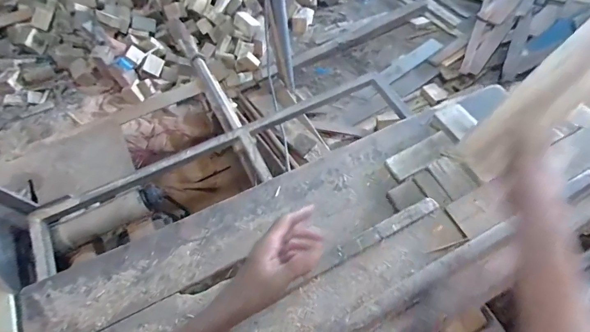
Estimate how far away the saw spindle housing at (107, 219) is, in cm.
92.4
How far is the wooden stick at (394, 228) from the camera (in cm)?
75.0
